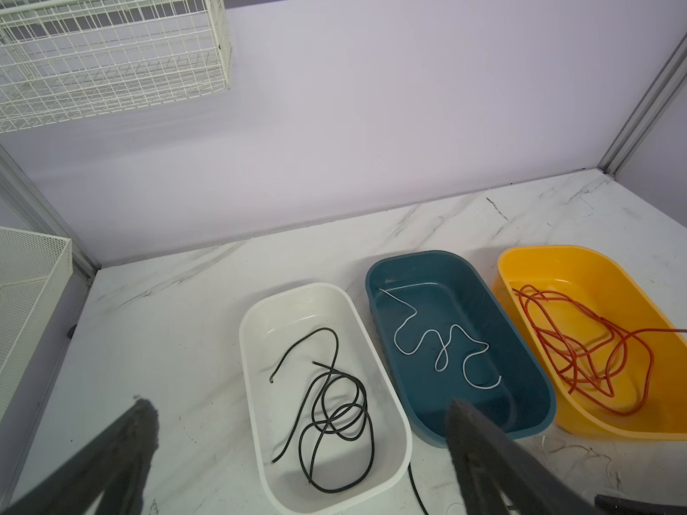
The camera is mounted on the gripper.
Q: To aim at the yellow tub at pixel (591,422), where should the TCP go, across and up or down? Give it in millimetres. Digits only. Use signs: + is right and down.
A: +295, +189
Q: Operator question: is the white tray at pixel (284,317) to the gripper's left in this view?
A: Yes
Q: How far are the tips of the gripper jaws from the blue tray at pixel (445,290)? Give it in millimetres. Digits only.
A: 446
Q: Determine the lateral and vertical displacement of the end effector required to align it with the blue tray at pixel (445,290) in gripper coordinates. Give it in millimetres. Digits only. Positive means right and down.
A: +236, +177
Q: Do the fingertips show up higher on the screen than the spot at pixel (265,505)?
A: Yes
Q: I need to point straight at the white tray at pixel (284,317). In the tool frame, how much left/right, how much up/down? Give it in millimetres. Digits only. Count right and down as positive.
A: -27, +199
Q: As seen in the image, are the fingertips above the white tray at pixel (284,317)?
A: No
